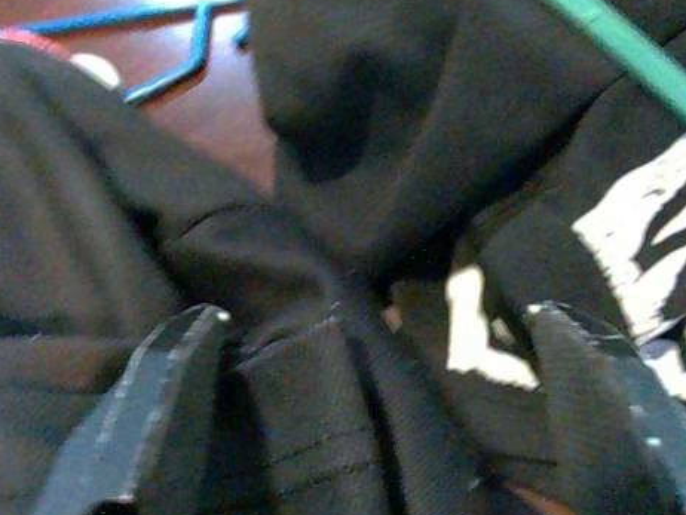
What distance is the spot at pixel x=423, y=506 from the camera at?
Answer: Approximately 10.5 cm
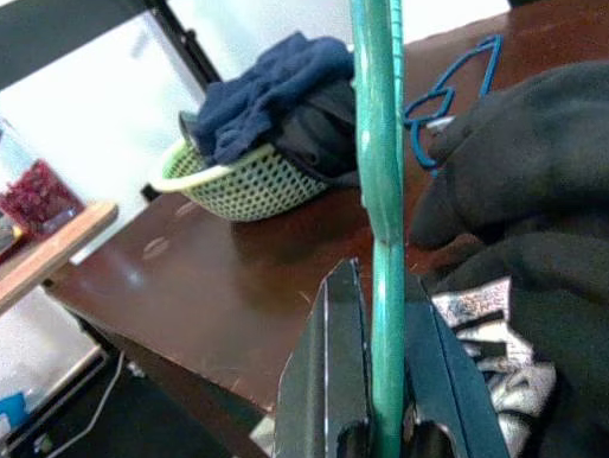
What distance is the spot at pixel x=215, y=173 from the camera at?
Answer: Approximately 44.0 cm
